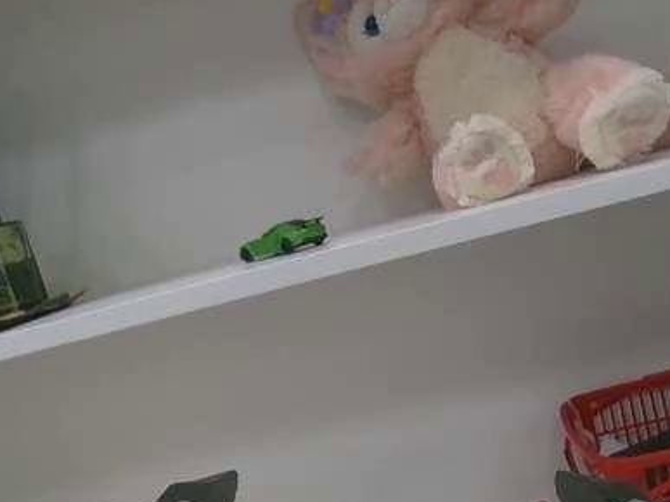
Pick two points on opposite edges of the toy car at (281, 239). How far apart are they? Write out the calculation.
Physical span ≈ 7.6 cm
Endpoints: (240, 251), (327, 226)
Apparent span = √((327 - 240)² + (251 - 226)²) = 91 px
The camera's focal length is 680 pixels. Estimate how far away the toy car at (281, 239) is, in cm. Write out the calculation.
Distance from the camera = focal length · physical span / apparent span = 680 · 7.6 / 91 = 56.8 cm
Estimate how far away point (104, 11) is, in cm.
66.5
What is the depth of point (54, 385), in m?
0.753
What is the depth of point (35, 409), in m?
0.761
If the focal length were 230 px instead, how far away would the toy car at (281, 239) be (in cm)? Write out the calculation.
Distance from the camera = focal length · physical span / apparent span = 230 · 7.6 / 91 = 19.2 cm
